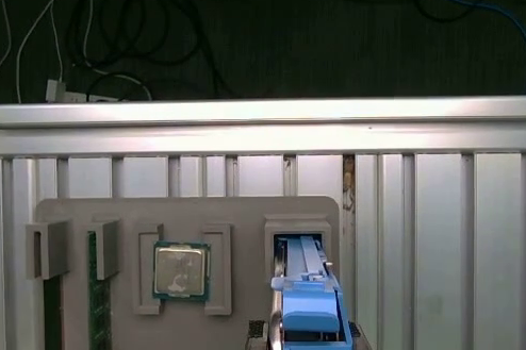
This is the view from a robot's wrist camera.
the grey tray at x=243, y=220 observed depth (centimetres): 27.9
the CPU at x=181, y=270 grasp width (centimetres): 3.6
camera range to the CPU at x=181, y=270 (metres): 0.270
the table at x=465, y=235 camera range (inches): 11.2
